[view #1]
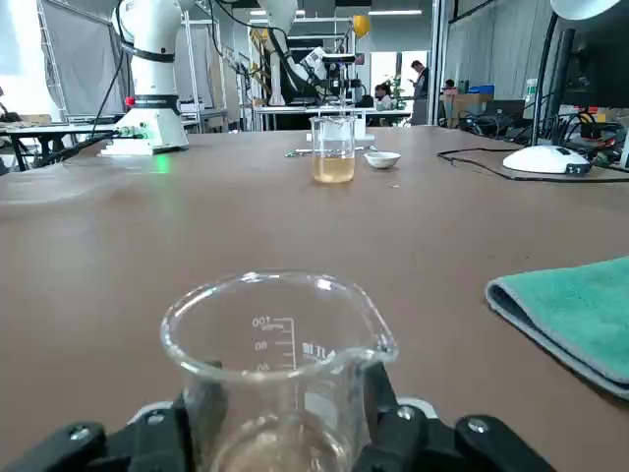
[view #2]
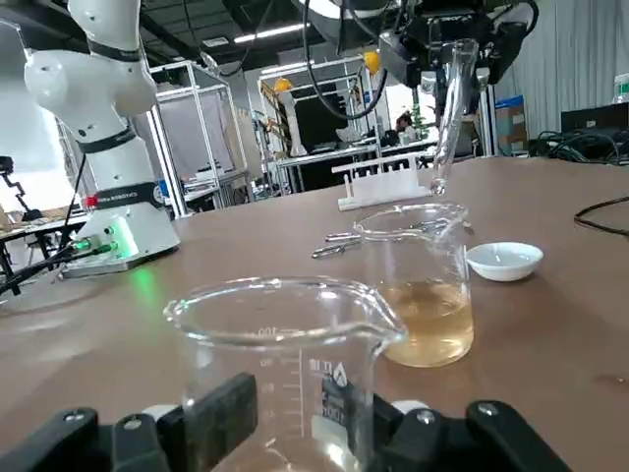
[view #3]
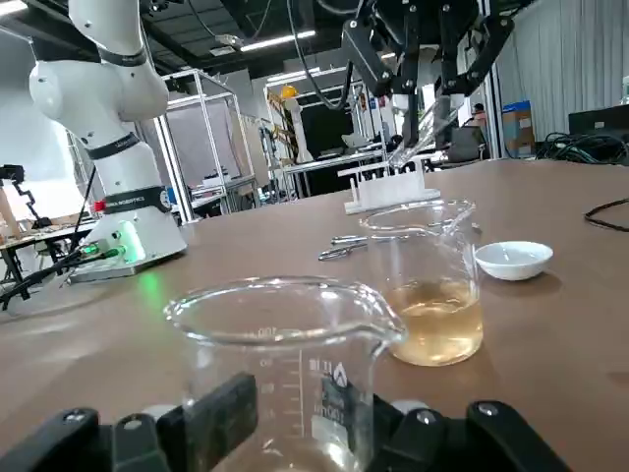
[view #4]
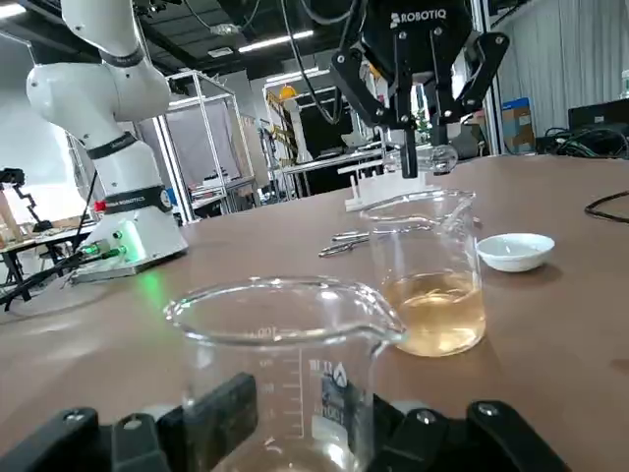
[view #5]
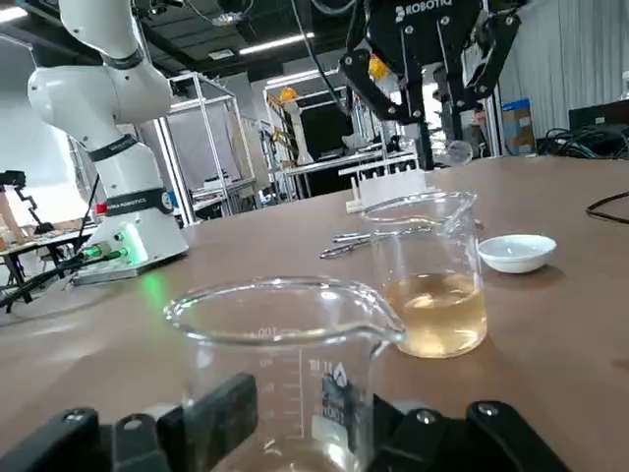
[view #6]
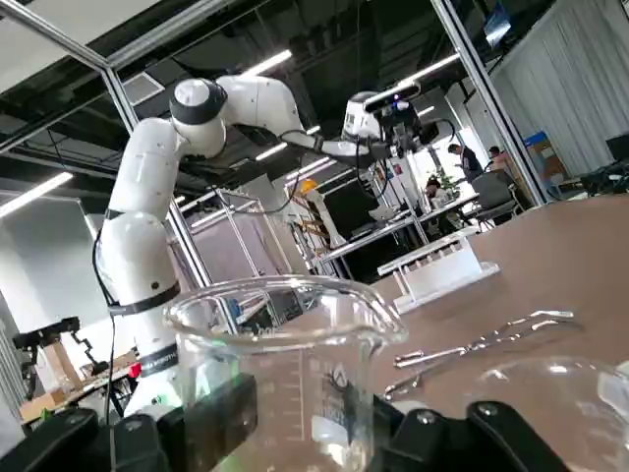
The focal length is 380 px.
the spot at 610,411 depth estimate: 153mm.
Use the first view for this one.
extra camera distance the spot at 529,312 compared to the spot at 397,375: 30mm.
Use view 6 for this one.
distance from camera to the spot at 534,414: 299mm.
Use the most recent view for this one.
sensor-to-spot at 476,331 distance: 519mm.
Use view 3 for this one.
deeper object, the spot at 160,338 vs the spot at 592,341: The spot at 160,338.
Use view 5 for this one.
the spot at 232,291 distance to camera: 156mm.
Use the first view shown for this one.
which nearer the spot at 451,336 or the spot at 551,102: The spot at 451,336.
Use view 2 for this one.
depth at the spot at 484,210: 629mm.
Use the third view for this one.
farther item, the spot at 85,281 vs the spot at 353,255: The spot at 85,281.
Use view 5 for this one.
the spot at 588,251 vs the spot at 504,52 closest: The spot at 504,52.
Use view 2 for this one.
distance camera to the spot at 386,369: 262mm.
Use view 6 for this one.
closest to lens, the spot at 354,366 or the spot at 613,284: The spot at 354,366.
